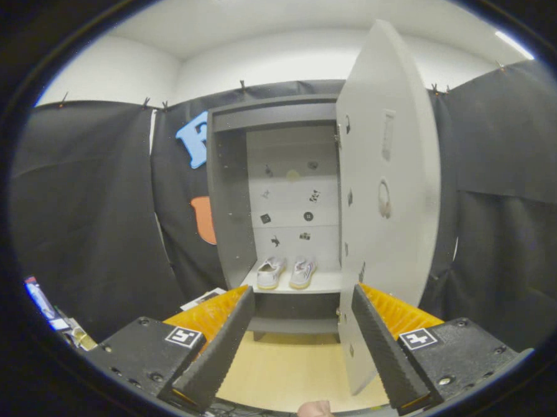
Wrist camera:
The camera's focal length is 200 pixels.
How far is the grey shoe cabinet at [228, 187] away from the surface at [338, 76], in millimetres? 977 millimetres
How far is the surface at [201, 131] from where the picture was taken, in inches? 40.7 inches
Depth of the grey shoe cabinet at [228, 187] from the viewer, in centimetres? 63.0 centimetres
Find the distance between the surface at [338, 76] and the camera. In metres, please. 0.876 metres
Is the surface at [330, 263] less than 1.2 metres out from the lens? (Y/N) Y
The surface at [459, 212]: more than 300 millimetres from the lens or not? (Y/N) Y
